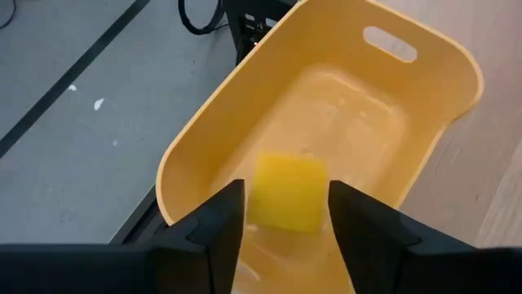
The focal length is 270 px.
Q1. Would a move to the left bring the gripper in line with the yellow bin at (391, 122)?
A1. no

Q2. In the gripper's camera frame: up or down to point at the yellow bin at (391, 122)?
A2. up

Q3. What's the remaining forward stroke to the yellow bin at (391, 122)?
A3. 7.3 cm

